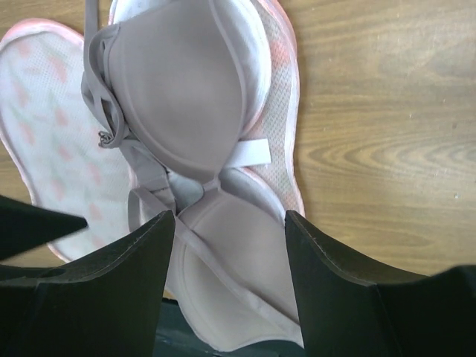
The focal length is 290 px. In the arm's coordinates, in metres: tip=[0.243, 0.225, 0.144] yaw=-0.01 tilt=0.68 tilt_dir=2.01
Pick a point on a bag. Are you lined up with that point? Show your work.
Bag: pixel (44, 111)
Going straight down, the gripper lands at: (277, 167)
Offset right in the picture ~ -0.273 m
Offset up in the picture ~ 0.047 m
Picture right, in the arm's axes = (cos(yaw), sin(yaw)) = (cos(-0.01), sin(-0.01)) = (1.000, -0.010)
Picture up, in the arm's axes = (-sin(yaw), cos(yaw)) = (0.010, 1.000)
Move = offset right * picture right + offset up * picture up = -0.273 * (1.000, -0.010) + 0.047 * (0.010, 1.000) = (-0.273, 0.050) m
Target = tip + move = (0.243, 0.225) + (-0.273, 0.050) = (-0.030, 0.275) m
Distance to move = sqrt((-0.273)**2 + 0.050**2) = 0.278 m
Lined up (within 0.02 m)? 0.278 >= 0.02, so no
